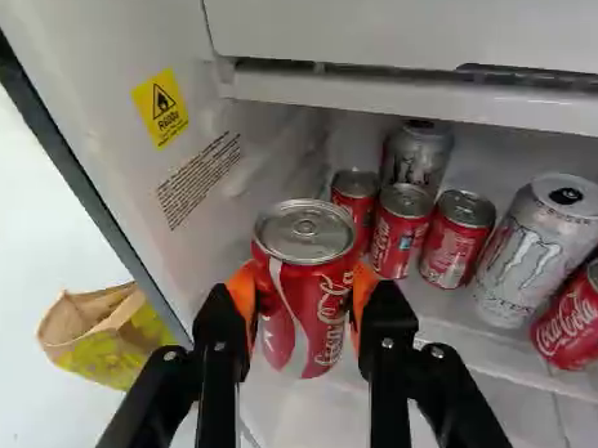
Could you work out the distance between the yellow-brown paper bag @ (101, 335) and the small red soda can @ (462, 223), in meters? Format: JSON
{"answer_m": 0.563}

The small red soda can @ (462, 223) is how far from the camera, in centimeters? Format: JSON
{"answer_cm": 29.0}

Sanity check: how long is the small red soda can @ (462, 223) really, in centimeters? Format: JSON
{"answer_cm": 10.5}

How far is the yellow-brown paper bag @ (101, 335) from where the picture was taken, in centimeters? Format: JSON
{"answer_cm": 50.7}

